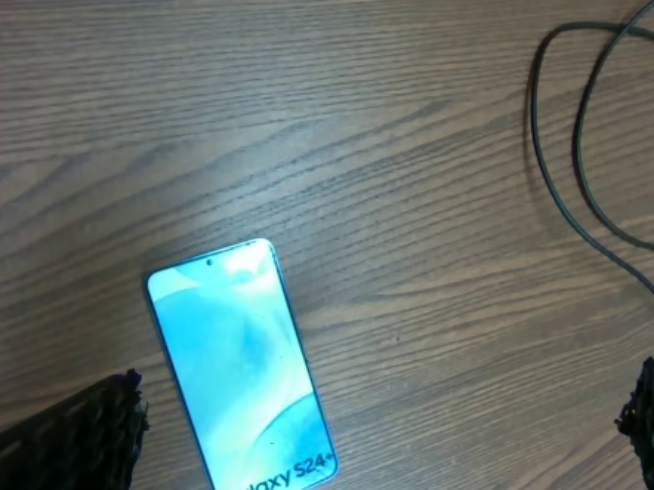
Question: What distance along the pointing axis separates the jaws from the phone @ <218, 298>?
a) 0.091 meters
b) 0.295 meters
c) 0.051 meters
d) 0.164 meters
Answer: d)

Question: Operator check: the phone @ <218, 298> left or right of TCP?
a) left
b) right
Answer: a)

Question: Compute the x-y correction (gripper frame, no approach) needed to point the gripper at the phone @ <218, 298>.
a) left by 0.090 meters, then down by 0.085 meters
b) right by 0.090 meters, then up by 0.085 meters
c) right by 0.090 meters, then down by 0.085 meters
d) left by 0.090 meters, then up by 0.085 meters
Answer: a)

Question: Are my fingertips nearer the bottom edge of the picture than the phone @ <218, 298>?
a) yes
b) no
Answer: a)

